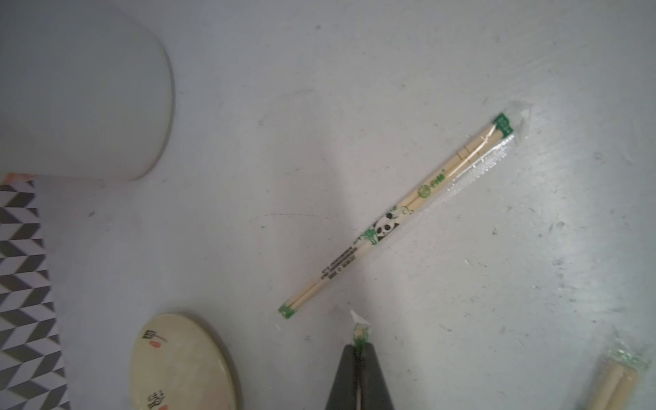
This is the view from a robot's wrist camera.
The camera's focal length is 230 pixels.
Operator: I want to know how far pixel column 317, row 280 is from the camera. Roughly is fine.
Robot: It's about 177 millimeters away.
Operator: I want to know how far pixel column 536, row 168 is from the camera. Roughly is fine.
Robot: It's about 126 millimeters away.
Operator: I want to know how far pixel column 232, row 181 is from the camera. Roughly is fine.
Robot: It's about 200 millimeters away.
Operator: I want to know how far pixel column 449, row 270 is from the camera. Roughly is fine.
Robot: It's about 144 millimeters away.
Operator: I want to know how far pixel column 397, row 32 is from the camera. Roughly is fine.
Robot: It's about 148 millimeters away.
